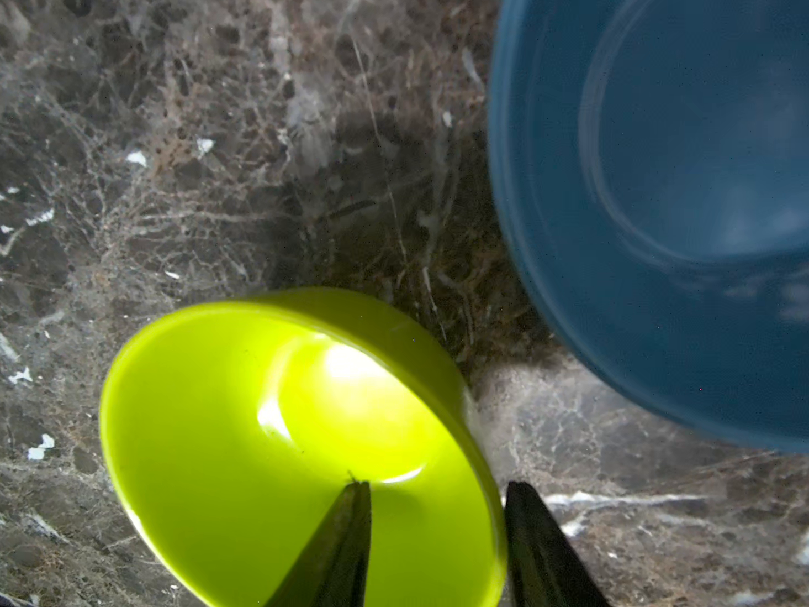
does the yellow bowl near (252, 432) fall within 5.7 cm of gripper tips
Answer:
No
does the plain blue bowl near (739, 173) fall within 20 cm of gripper tips
Answer:
Yes
